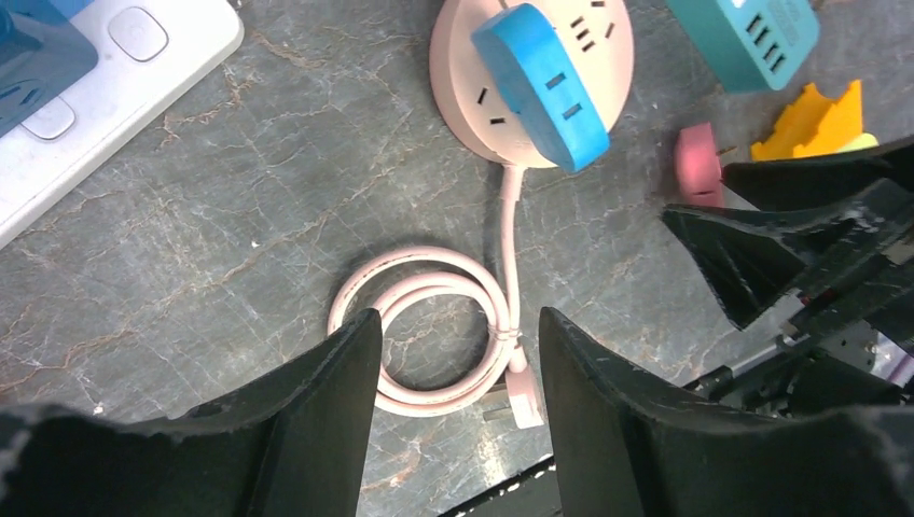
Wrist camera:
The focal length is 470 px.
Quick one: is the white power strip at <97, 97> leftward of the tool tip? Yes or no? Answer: Yes.
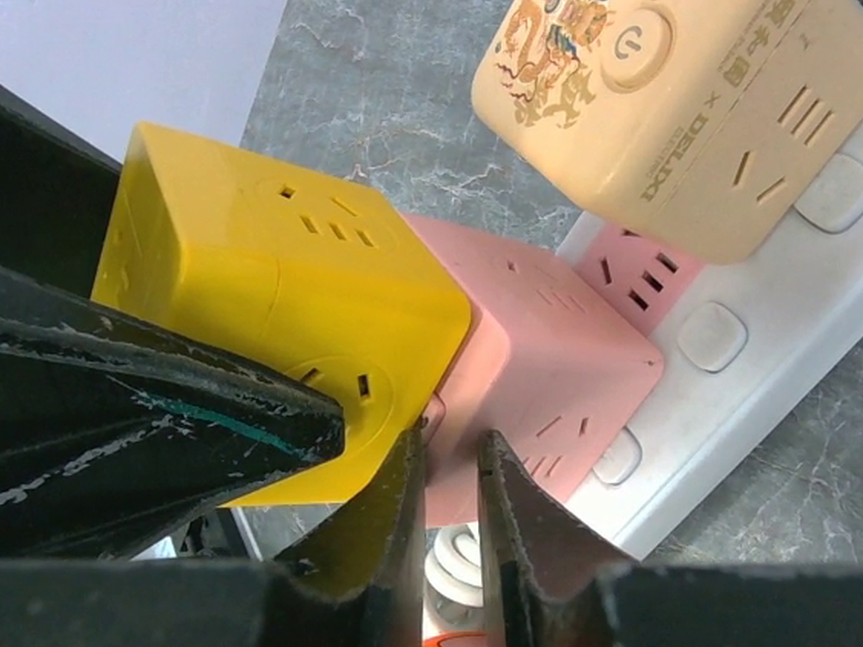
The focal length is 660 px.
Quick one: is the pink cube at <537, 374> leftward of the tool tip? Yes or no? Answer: No.
